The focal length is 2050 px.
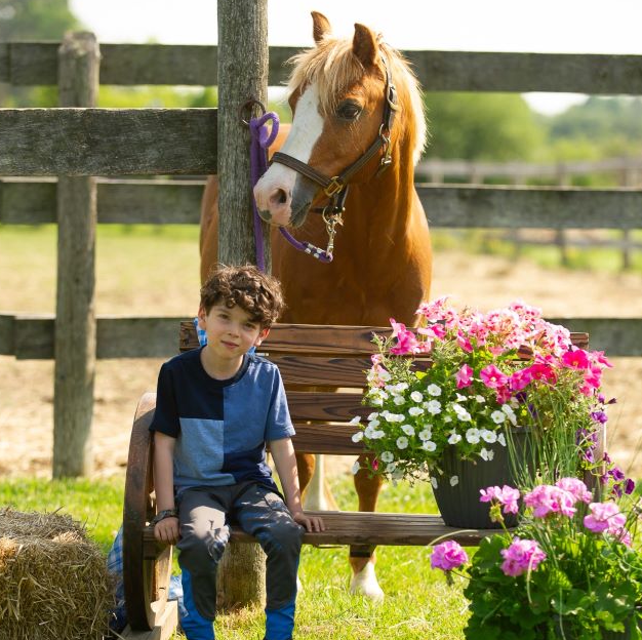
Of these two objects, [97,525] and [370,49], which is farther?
[97,525]

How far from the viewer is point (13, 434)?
13.2 m

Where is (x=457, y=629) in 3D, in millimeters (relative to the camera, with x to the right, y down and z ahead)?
(454, 1025, 6788)

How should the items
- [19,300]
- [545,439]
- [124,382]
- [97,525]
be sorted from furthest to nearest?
[19,300] > [124,382] > [97,525] > [545,439]

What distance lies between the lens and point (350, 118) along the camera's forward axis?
704 centimetres

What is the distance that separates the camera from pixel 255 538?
5776mm

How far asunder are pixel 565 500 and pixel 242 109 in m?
2.16

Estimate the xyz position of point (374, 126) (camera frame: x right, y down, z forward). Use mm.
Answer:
(191, -687, 7283)

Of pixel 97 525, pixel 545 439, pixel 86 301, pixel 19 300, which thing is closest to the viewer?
pixel 545 439

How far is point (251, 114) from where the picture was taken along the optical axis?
6777mm

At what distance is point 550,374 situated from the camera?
19.2 feet

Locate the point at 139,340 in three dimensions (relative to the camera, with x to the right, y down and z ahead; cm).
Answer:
(-99, 11, 1120)

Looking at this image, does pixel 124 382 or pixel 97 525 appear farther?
pixel 124 382

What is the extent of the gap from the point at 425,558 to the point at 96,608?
9.54 feet

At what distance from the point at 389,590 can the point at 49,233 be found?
47482 millimetres

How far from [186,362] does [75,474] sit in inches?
206

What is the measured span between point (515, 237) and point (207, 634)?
39.9m

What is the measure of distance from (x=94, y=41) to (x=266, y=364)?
5.06m

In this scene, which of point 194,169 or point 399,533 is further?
point 194,169

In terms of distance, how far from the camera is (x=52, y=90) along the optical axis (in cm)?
6580

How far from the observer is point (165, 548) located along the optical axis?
586 centimetres

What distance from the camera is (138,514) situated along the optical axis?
5609 millimetres

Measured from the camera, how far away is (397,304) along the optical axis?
840 centimetres
